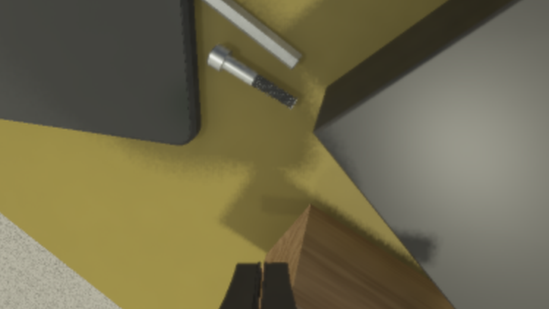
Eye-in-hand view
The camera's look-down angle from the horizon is 59 deg.
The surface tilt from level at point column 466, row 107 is 0 deg.
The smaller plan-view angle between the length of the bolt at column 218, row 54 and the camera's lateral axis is 29 deg.
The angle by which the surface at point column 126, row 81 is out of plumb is 90 deg.
